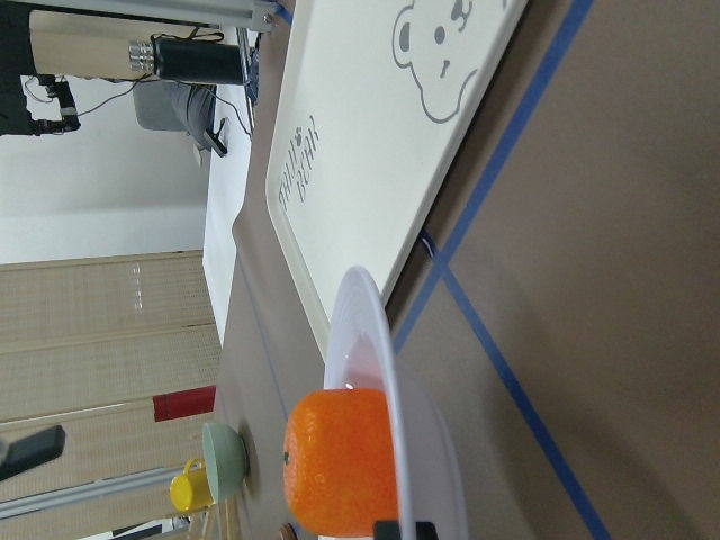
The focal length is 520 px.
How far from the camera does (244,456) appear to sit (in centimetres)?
87.7

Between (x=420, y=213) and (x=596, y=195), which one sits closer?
(x=596, y=195)

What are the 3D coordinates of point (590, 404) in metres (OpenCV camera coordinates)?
(0.098, 0.058, 0.222)

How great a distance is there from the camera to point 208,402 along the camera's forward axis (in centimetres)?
128.7

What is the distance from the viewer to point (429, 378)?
338 millimetres

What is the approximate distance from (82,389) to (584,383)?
6.910ft

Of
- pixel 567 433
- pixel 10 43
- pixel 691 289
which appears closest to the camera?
pixel 691 289

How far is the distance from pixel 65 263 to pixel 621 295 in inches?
97.82

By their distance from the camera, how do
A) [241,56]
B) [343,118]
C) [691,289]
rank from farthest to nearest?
1. [241,56]
2. [343,118]
3. [691,289]

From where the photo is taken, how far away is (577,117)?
0.710 ft

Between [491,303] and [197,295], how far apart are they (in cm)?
223.3

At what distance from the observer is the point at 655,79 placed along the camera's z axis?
185 mm

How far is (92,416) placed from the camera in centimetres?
187.1

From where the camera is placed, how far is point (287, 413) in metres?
0.641

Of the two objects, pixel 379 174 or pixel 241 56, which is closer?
pixel 379 174

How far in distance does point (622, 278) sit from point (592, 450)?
0.077m

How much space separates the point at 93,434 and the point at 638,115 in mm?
2054

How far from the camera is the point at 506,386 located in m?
0.270

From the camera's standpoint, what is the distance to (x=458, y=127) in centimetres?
26.7

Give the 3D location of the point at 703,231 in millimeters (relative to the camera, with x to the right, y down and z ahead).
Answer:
(115, -13, 175)

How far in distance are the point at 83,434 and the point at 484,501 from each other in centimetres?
191.0

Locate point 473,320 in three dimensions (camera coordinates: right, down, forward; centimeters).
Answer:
(6.3, 2.9, 29.1)

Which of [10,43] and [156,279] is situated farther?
[156,279]
